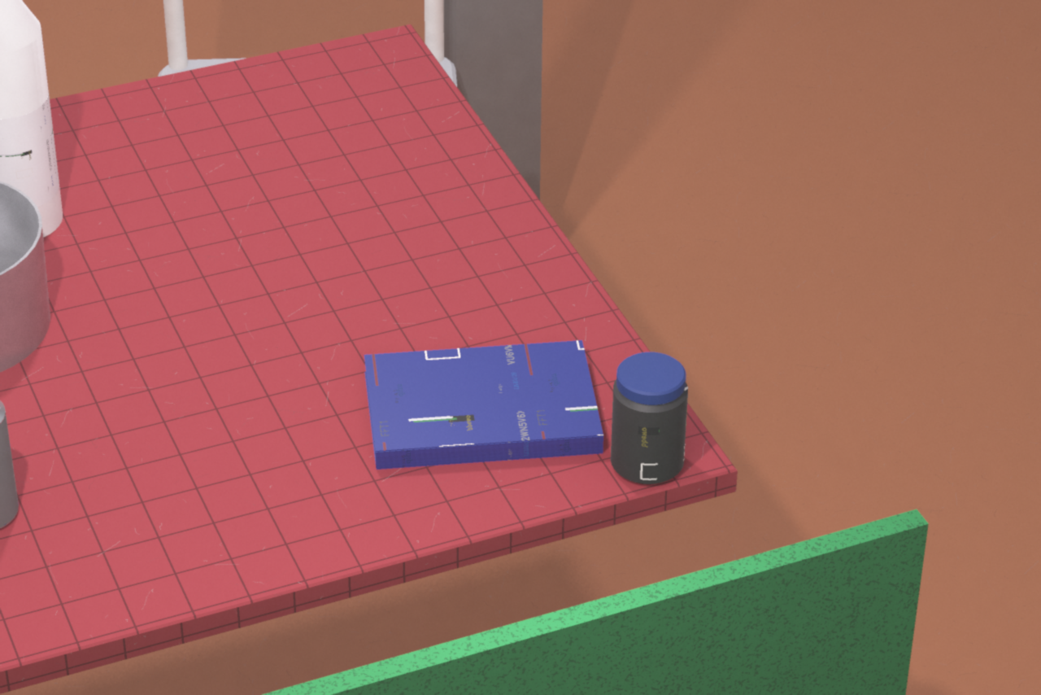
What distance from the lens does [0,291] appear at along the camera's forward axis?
8.635 feet

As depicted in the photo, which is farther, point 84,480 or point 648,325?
point 648,325

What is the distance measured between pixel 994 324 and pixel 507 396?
72.63 inches

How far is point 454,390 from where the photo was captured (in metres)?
2.635

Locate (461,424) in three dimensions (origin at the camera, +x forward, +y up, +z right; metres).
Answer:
(2.594, -0.073, -0.056)

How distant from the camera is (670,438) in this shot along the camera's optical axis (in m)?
2.526

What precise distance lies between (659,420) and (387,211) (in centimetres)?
53.0

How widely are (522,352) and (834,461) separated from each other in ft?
4.733

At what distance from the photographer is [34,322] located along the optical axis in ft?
8.853

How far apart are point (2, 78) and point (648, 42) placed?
2370 millimetres

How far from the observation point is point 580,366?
266.5cm

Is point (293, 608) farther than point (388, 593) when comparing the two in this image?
No

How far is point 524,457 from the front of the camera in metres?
2.588

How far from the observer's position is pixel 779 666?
7.464 ft

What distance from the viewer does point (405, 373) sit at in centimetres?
265.4

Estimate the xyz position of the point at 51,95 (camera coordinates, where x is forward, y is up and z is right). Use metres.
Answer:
(4.807, 0.445, -0.829)

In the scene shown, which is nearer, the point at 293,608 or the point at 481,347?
the point at 293,608
